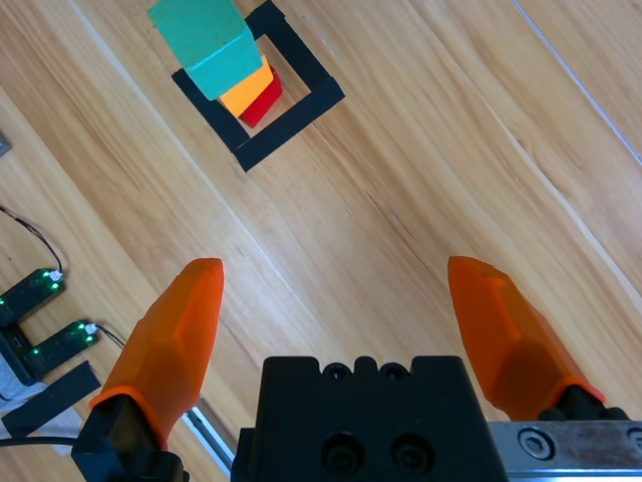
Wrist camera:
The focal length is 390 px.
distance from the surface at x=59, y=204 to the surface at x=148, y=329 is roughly 0.296 m
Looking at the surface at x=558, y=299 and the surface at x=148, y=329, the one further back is the surface at x=558, y=299.
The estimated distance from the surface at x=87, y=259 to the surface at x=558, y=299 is 0.388 m.
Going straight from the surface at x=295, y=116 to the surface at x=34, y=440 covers 0.341 m.
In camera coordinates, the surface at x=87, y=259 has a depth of 0.325 m.
